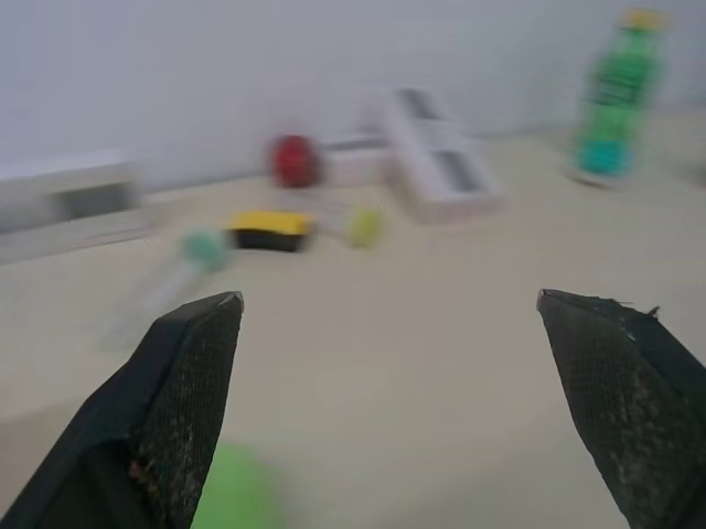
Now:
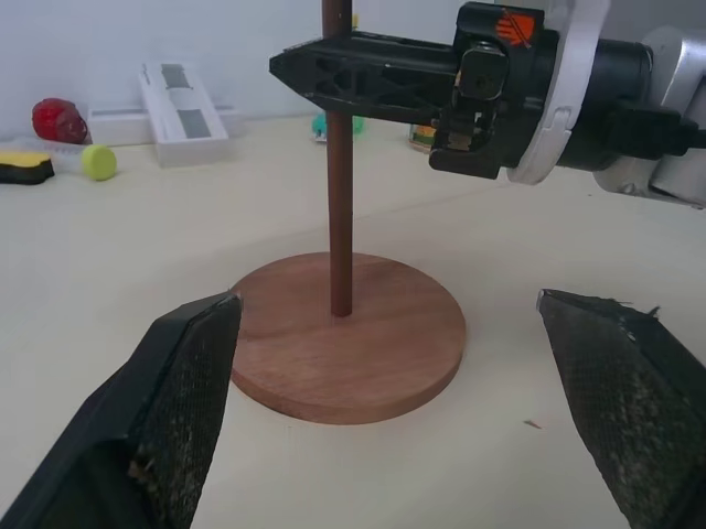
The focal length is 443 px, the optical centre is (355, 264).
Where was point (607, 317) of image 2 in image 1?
on the gripper
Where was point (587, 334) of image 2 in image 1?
on the gripper
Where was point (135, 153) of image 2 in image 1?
[377, 200]
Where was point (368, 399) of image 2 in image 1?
out of view
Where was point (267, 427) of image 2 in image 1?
out of view
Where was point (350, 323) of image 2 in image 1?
out of view
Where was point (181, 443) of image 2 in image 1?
on the gripper
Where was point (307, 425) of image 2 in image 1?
out of view
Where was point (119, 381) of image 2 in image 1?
on the gripper
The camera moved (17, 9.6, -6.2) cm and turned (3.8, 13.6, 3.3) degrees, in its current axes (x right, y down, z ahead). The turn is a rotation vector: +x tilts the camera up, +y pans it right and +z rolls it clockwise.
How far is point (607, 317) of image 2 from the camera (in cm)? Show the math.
Match in image 1: it moves with the camera, so can't triangulate
Estimated depth ≈ 7.4 cm
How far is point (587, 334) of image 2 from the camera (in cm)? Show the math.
Match in image 1: it moves with the camera, so can't triangulate
Estimated depth ≈ 8.0 cm
